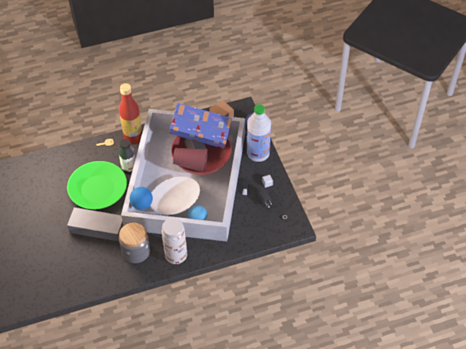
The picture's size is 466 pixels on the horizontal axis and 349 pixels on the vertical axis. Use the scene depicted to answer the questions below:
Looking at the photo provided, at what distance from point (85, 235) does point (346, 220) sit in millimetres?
1399

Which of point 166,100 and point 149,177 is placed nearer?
point 149,177

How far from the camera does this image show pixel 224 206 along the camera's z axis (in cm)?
243.8

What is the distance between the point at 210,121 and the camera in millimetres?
2498

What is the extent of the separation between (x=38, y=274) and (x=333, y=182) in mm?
1613

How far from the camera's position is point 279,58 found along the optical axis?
158.07 inches

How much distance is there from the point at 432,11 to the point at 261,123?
4.808 ft

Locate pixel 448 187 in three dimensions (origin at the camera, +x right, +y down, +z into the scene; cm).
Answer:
(92.5, 5.5, 355.2)

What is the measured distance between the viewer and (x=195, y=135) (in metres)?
2.472

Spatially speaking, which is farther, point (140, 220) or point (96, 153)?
point (96, 153)

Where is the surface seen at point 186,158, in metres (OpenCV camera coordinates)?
(-0.137, -0.048, 2.418)

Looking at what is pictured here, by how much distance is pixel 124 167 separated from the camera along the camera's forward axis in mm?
2488

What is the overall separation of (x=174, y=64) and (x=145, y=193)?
1.760m

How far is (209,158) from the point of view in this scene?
8.331ft

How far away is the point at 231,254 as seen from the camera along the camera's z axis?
234.2 centimetres

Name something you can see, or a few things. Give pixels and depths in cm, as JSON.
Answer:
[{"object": "ball", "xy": [140, 198], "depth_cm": 232.9}, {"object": "bottle", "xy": [258, 134], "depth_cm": 243.5}]

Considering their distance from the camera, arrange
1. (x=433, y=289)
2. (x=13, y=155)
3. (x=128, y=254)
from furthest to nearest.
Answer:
(x=13, y=155) > (x=433, y=289) > (x=128, y=254)

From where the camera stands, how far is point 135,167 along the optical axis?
2.435m
